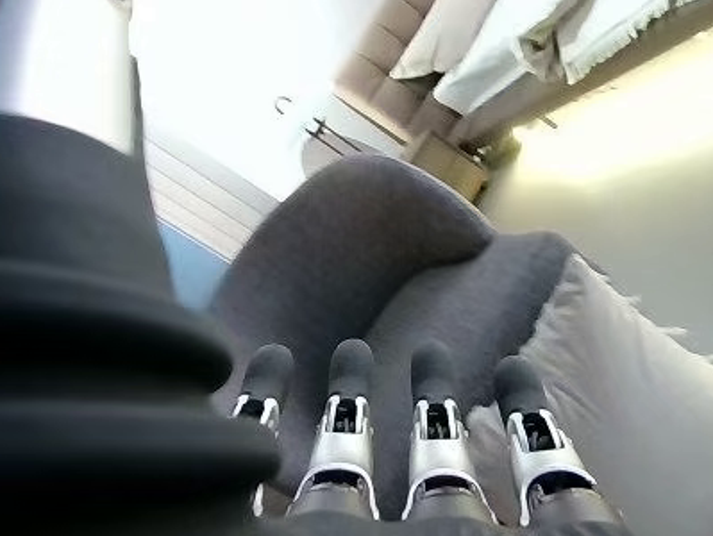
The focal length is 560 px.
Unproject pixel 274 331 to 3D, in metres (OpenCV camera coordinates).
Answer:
(-0.206, 0.153, 1.383)

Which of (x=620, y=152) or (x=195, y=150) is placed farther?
(x=195, y=150)

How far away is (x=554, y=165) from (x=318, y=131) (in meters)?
1.109

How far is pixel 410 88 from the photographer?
2800mm

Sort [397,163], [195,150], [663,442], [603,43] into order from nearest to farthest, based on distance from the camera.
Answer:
[663,442] < [397,163] < [603,43] < [195,150]

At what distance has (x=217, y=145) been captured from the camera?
8.017ft

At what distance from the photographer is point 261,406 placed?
12.6 cm

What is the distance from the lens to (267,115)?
2523 mm

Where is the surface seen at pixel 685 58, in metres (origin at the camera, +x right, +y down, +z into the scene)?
(0.876, -0.563, 1.449)

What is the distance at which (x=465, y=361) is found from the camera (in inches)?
35.41

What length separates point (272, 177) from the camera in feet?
8.374

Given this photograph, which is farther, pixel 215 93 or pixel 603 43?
pixel 215 93

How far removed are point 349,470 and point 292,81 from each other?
2634 mm

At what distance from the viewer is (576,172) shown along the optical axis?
5.977ft

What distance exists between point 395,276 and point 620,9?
942 millimetres

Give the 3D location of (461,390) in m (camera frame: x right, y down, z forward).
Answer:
(0.167, 0.192, 0.885)

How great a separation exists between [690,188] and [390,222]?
28.50 inches

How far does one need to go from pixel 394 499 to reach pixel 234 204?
1.876 meters

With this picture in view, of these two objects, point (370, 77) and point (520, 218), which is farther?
point (370, 77)

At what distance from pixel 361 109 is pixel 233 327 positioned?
5.432 ft

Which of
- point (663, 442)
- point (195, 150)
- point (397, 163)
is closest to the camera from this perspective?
point (663, 442)

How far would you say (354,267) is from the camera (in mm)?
1398

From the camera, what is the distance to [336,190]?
1314mm
